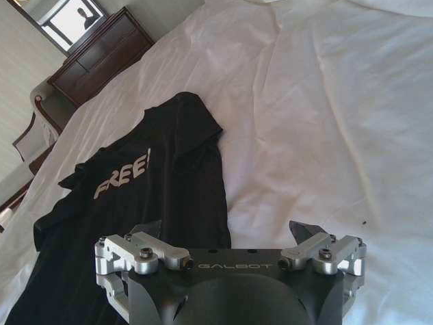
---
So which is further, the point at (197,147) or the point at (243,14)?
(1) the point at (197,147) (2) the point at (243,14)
(2)
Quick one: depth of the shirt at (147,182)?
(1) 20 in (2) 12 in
(1)
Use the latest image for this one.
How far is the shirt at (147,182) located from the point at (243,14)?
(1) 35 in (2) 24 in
(2)
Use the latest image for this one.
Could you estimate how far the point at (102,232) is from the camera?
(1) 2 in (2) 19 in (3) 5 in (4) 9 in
(2)
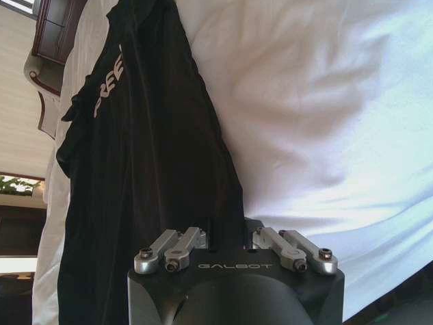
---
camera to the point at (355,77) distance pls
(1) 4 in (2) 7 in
(2)
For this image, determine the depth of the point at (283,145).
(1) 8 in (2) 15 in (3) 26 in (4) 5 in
(1)
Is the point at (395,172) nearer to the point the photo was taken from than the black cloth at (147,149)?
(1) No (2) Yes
(2)
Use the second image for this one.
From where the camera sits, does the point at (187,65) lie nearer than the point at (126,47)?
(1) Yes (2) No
(1)
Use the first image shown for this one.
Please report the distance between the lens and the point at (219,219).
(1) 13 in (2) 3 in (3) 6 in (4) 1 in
(1)
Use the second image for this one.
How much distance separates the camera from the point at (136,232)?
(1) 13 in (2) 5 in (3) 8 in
(1)
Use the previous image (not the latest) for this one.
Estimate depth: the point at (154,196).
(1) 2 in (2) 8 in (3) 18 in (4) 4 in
(3)
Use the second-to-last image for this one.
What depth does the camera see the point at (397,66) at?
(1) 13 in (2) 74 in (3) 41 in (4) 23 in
(1)
